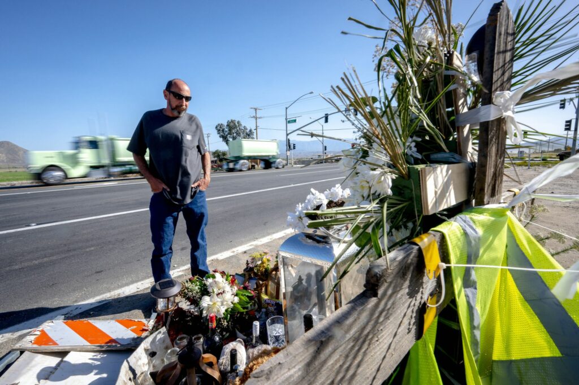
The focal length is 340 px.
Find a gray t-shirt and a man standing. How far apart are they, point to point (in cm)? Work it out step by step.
Gray t-shirt: at (172, 149), depth ≈ 279.0 cm
Man standing: at (173, 177), depth ≈ 278.0 cm
Difference across the image ≈ 22.8 cm
Depth difference = 279.0 − 278.0 = 1.0 cm
Distance = √(difference across the image² + depth difference²) = √(22.8² + 1.0²) = 22.8 cm
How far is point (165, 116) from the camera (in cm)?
282.8
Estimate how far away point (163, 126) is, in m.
2.773
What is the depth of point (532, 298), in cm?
126.6
